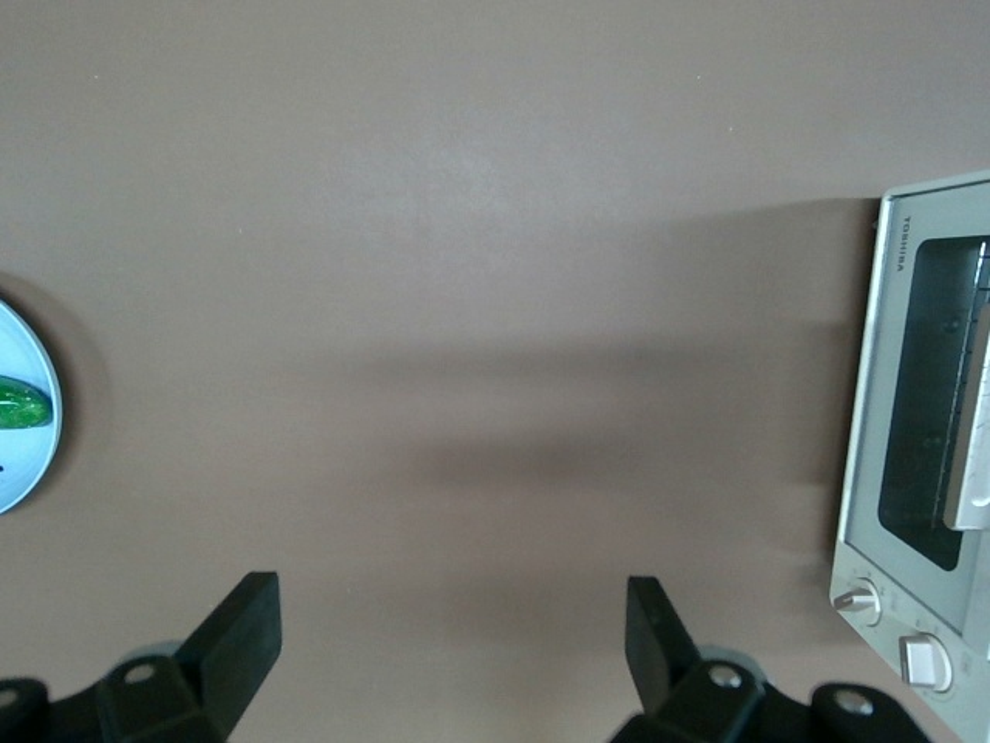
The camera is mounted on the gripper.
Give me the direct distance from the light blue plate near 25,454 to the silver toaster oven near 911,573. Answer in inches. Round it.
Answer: They're about 29 inches apart.
